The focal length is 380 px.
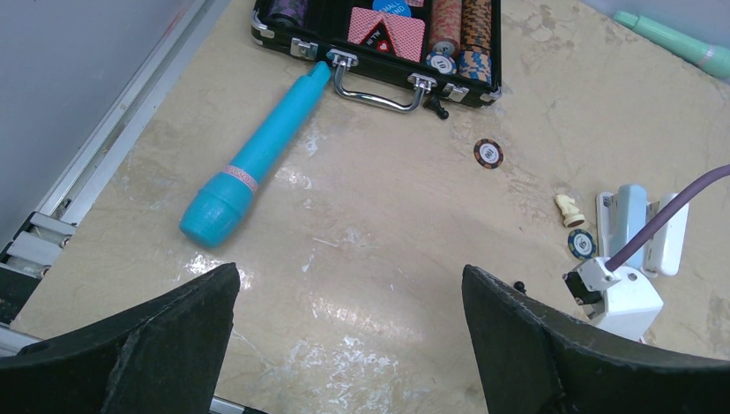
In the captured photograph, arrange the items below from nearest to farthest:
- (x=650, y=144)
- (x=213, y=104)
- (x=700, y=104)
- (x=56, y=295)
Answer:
(x=56, y=295), (x=213, y=104), (x=650, y=144), (x=700, y=104)

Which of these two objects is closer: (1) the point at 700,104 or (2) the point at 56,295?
(2) the point at 56,295

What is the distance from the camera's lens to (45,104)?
1.062 ft

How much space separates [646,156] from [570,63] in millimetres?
176

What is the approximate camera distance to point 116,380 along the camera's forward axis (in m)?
0.075

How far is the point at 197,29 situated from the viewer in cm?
43.3

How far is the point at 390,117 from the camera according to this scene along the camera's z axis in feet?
1.466

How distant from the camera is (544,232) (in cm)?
45.5

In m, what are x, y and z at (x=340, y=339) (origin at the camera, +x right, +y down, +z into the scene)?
(-0.023, 0.125, 0.357)

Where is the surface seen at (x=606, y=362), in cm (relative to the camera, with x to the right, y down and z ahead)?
(3.9, 2.5, 5.9)

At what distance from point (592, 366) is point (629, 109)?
2.121 ft

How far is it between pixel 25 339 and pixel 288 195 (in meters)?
0.237

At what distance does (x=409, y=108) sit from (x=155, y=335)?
1.305ft

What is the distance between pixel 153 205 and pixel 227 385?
0.174m

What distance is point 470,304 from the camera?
135 millimetres

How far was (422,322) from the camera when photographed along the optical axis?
1.255 feet

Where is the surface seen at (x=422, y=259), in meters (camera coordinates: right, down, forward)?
(0.062, 0.056, 0.403)

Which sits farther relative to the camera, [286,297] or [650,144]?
[650,144]

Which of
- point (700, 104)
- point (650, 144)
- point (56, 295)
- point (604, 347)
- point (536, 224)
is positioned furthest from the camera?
point (700, 104)

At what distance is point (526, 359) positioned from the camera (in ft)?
0.288

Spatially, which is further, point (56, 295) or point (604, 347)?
point (56, 295)

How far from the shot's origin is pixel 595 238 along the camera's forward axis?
1.548ft

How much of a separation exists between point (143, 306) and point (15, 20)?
303 mm
